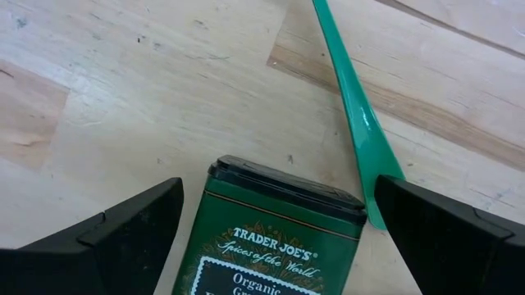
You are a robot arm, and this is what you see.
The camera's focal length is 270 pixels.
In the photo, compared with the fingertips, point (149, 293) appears lower.
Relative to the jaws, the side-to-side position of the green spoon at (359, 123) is 32 millimeters to the right.
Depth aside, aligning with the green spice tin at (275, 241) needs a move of 6 millimeters to the left and 5 millimeters down.
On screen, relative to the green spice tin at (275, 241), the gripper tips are higher.
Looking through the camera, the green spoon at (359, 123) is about 115 millimeters away.
